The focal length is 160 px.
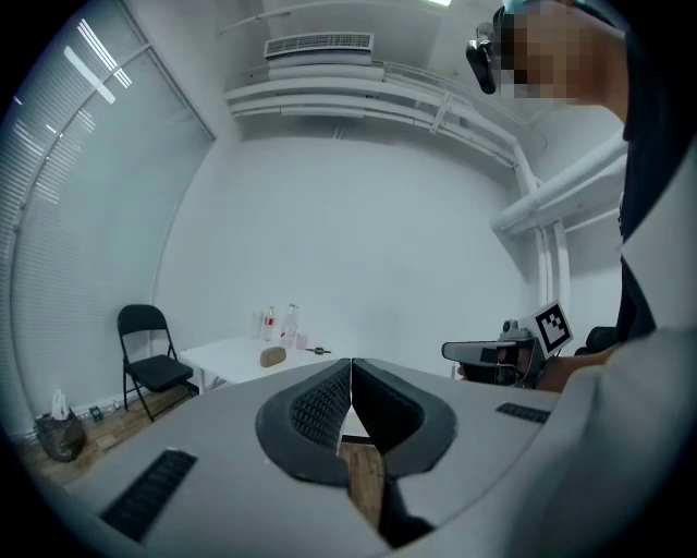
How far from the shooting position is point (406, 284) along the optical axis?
1.165m

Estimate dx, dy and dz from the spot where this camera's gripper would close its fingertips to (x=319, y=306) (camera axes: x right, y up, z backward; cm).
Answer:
(-21.9, -14.8, -101.8)

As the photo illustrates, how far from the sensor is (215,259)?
1159mm

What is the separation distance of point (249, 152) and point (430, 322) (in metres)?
2.394

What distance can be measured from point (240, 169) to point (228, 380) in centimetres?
183.6

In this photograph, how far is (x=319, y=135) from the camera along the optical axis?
1.390 meters

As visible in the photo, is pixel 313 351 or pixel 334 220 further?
pixel 334 220

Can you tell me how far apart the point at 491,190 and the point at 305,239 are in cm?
201.7

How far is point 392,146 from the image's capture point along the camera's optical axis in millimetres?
1377

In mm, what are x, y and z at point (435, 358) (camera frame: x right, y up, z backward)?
(642, -604, -1088)

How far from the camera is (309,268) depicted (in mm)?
1167

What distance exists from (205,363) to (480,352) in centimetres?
93.2

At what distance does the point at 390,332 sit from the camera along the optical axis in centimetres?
111.1

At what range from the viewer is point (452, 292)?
1165 millimetres

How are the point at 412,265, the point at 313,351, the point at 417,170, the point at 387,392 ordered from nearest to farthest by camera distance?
1. the point at 387,392
2. the point at 313,351
3. the point at 412,265
4. the point at 417,170

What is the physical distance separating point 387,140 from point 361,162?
1.557 feet

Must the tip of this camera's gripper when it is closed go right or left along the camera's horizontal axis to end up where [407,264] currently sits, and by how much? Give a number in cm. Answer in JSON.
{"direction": "right", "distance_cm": 42.6}

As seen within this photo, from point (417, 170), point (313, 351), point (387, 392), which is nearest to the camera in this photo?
point (387, 392)

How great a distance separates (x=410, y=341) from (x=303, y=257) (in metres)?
0.990

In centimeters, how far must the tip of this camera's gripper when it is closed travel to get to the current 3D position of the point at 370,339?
107.0

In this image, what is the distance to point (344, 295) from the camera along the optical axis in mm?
1143

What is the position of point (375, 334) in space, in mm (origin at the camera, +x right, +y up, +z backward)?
(177, -392, -1108)

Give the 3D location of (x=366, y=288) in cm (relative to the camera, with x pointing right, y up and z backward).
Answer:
(11.7, -7.2, -115.5)

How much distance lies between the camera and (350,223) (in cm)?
122.8

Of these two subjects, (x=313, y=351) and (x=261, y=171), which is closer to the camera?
(x=313, y=351)

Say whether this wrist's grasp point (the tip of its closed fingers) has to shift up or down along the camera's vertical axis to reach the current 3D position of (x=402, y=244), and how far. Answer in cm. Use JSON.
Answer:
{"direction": "up", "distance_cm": 31.0}

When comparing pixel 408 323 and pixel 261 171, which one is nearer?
pixel 408 323
